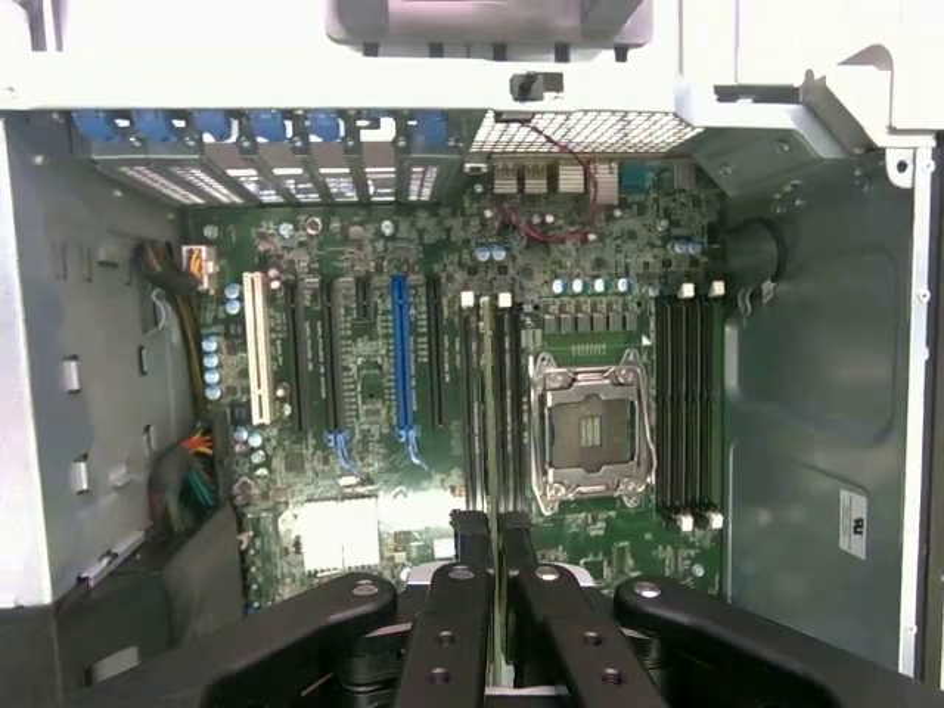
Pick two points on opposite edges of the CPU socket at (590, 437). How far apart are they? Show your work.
Actual size ≈ 8.2 cm
Edge pixels: (587, 368), (594, 496)
Size in pixels = √((594 − 587)² + (496 − 368)²) = 128 px
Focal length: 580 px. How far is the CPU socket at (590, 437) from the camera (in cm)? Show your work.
Distance from the camera = focal length × actual size / size in pixels = 580 × 8.2 / 128 = 37.2 cm
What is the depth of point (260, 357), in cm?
32.8
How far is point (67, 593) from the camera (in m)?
0.206
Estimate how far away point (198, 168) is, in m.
0.248
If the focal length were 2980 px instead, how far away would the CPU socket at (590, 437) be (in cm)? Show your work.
Distance from the camera = focal length × actual size / size in pixels = 2980 × 8.2 / 128 = 190.9 cm
